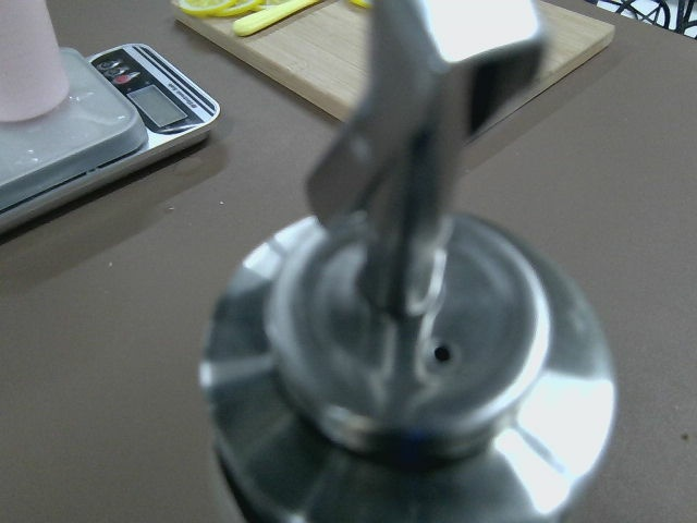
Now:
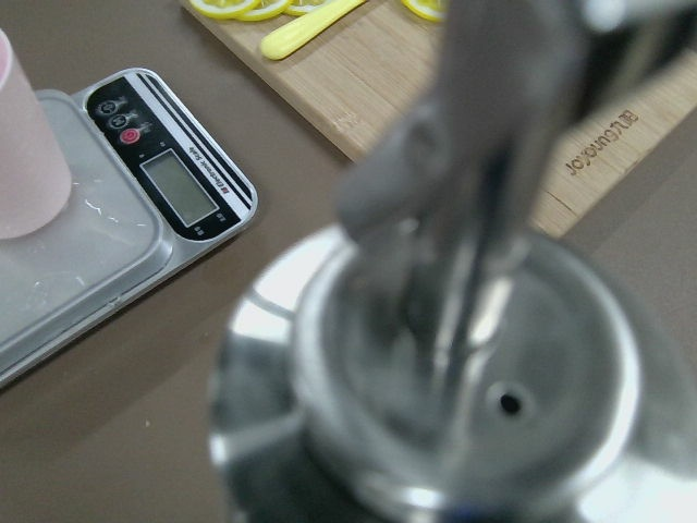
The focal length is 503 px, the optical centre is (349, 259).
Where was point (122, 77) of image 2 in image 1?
[121, 49]
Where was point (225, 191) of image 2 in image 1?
[194, 106]
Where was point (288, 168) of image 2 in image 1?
[250, 105]
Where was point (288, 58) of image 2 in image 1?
[254, 34]
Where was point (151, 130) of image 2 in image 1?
[139, 75]
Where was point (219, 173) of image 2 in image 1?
[190, 97]
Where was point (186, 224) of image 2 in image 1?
[159, 125]
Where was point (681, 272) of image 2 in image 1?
[586, 153]
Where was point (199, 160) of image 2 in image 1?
[175, 90]
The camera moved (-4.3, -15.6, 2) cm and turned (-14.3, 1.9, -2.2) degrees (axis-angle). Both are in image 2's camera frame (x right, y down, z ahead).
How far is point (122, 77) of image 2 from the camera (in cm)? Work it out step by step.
In image 1: (121, 49)
Lens distortion: small
Corrected for the turn = (121, 49) rotated by (14.3, -1.9, 2.2) degrees = (74, -136)
Shift in y = -136 - 77 = -213 px
Pixels from centre = -136 - 259 = -395 px
Depth = (focal length * move down - pixels from centre * move ahead) / shift = (503 * (-15.6) - (-395) * 2) / (-213) = (-7846.8 - (-790)) / (-213) = -7056.8 / (-213) = 33.1 cm
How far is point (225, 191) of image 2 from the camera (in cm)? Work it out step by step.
In image 1: (194, 106)
Lens distortion: small
Corrected for the turn = (194, 106) rotated by (14.3, -1.9, 2.2) degrees = (165, -56)
Shift in y = -56 - 191 = -247 px
Pixels from centre = -56 - 259 = -315 px
Depth = (focal length * move down - pixels from centre * move ahead) / shift = (503 * (-15.6) - (-315) * 2) / (-247) = (-7846.8 - (-630)) / (-247) = -7216.8 / (-247) = 29.2 cm
